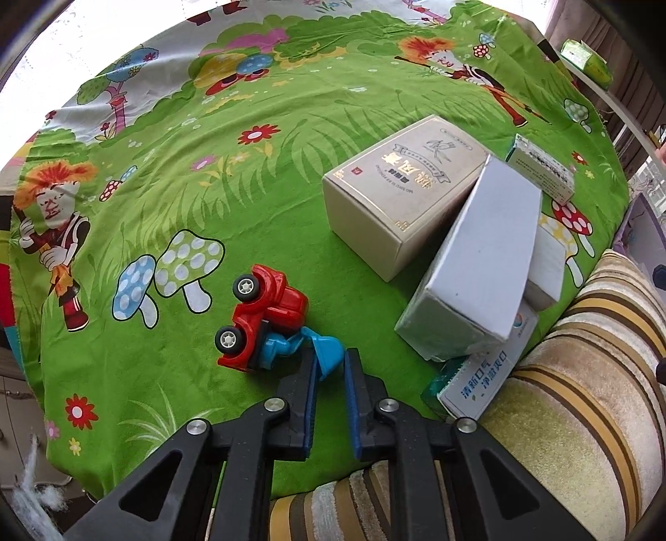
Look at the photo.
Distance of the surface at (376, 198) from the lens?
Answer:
10.8 cm
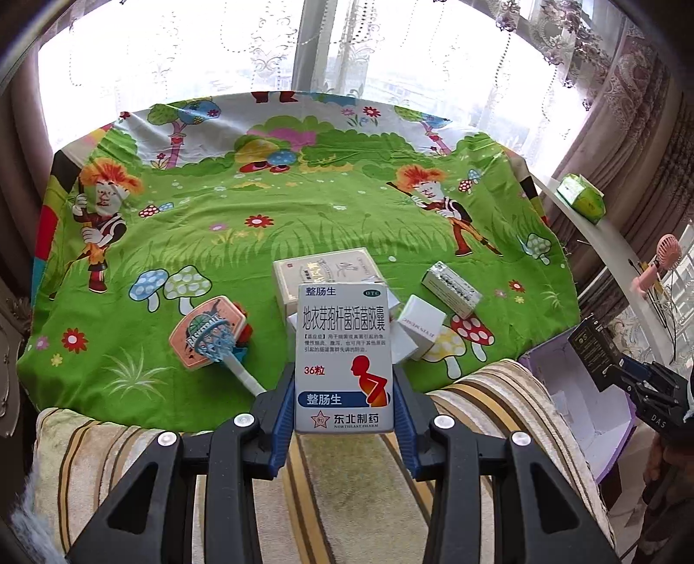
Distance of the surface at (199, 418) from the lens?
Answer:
18.8 cm
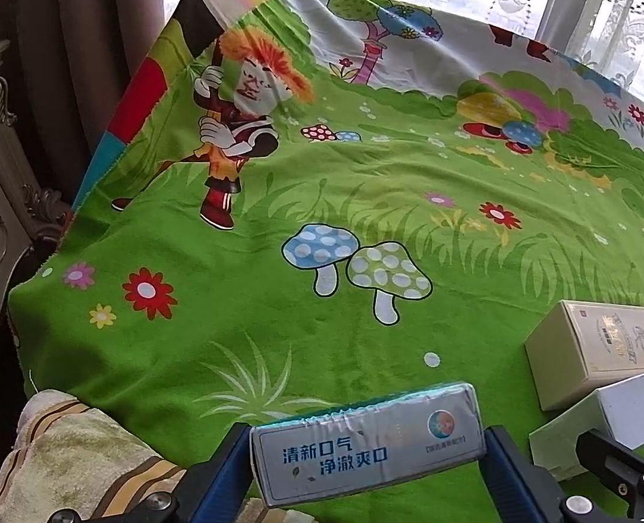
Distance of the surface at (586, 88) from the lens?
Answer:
42.5 cm
